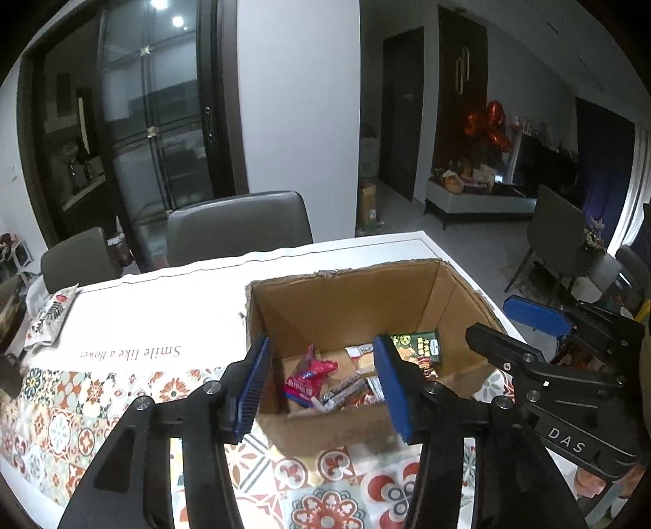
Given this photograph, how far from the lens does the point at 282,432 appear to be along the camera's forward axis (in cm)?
16.2

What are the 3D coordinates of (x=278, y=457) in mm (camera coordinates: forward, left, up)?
(239, 52, -216)

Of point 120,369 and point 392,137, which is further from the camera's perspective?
point 392,137

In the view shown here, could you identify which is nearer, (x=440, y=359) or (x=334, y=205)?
(x=440, y=359)

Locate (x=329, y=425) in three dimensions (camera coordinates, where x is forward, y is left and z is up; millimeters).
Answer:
(166, -5, -112)

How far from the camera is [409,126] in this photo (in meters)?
2.352

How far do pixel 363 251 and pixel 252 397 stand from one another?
521 millimetres

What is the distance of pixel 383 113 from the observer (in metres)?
2.797

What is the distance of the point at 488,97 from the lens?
1676mm

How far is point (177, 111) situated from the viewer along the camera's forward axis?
36.31 inches

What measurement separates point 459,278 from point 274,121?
114.1 centimetres

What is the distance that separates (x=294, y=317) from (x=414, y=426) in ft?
0.780

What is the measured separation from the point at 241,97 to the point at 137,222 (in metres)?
0.982

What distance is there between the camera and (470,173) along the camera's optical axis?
2130 mm

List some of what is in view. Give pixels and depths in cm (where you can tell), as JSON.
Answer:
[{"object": "red packet", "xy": [309, 377], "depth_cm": 28.3}, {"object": "white table", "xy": [171, 293], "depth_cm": 46.6}, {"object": "dark green packet", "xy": [419, 346], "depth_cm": 31.0}, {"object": "snack bag", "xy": [51, 315]}, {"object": "open cardboard box", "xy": [350, 293], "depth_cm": 28.6}]

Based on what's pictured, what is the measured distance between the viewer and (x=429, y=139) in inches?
82.14

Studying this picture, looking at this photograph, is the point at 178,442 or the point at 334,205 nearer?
the point at 178,442

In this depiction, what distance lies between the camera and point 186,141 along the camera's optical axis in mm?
1042
